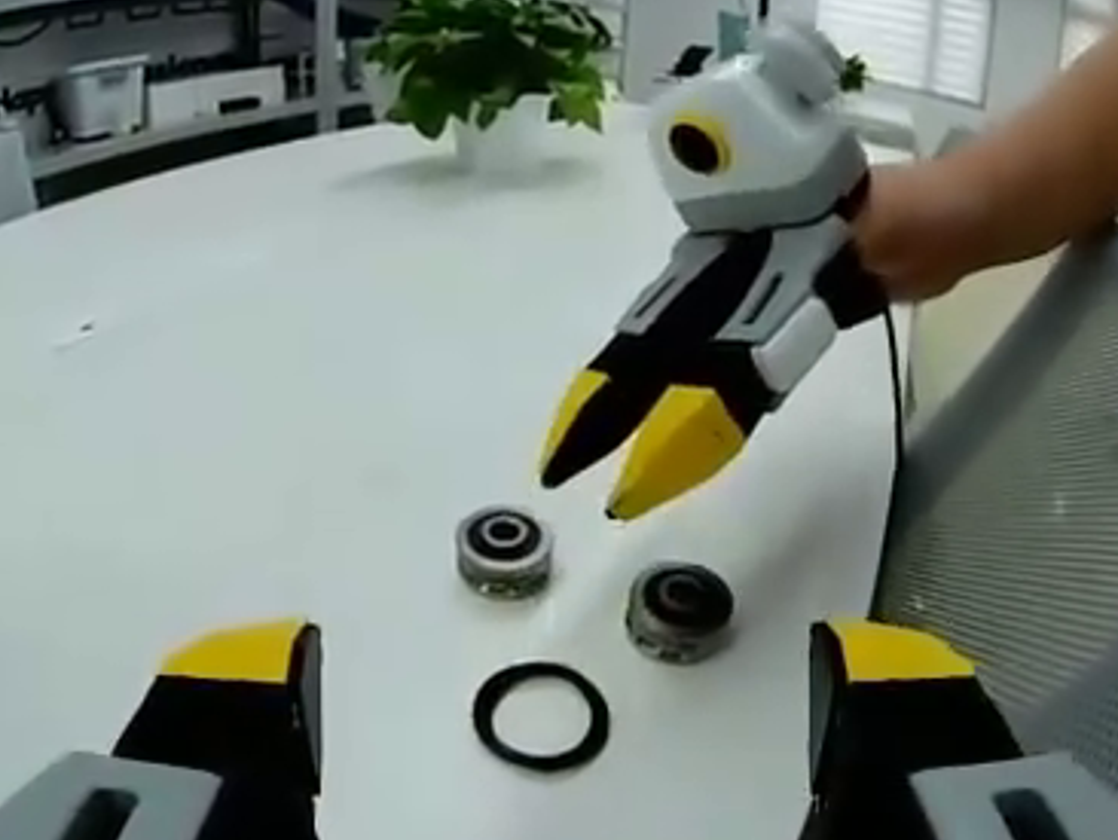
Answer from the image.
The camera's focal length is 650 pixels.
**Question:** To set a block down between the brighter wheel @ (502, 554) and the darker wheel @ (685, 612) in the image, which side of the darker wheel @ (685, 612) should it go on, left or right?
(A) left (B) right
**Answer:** A

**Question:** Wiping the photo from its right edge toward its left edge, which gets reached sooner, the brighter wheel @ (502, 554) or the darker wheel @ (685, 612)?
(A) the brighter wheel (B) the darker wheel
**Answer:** B

